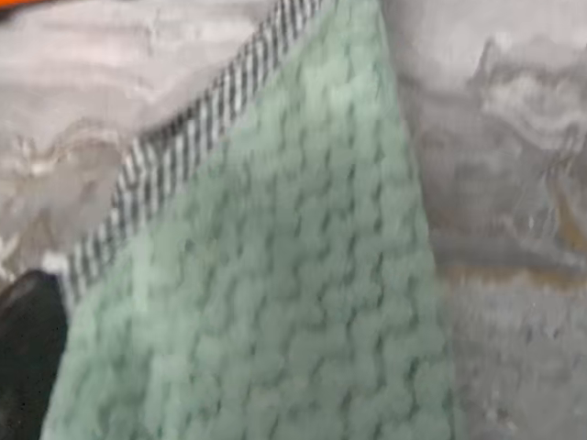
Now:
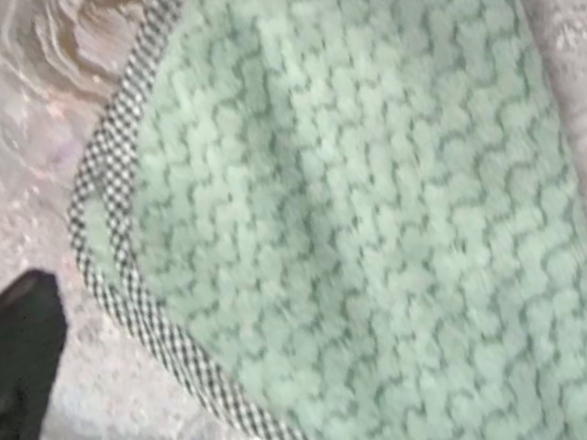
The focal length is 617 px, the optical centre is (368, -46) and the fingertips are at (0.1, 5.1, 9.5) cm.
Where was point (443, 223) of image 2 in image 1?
out of view
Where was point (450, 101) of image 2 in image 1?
out of view
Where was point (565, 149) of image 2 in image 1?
out of view
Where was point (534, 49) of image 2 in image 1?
out of view
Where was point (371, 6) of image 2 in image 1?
[287, 366]
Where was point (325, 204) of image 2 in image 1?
out of view
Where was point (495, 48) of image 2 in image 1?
out of view
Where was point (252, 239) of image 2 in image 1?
out of view
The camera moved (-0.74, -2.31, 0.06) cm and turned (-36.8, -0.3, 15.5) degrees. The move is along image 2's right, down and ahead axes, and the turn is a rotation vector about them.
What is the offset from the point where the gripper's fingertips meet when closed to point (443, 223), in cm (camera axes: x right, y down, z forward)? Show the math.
Same point in image 1: out of view, so can't triangulate
Estimated depth: about 16.4 cm
Right of the camera: about 2.0 cm
Down from the camera: about 6.7 cm
Offset = (right, down, depth) - fingertips = (2.0, 6.7, 16.4) - (0.1, 5.1, 9.5) = (1.9, 1.6, 6.9) cm
Between the fingers? no
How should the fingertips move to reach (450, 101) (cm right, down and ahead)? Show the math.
Same point in image 1: out of view, so can't triangulate
Estimated depth: about 16.1 cm
Right of the camera: about 2.1 cm
Down from the camera: about 3.6 cm
Offset = (right, down, depth) - fingertips = (2.1, 3.6, 16.1) - (0.1, 5.1, 9.5) = (2.0, -1.5, 6.6) cm
Between the fingers? no
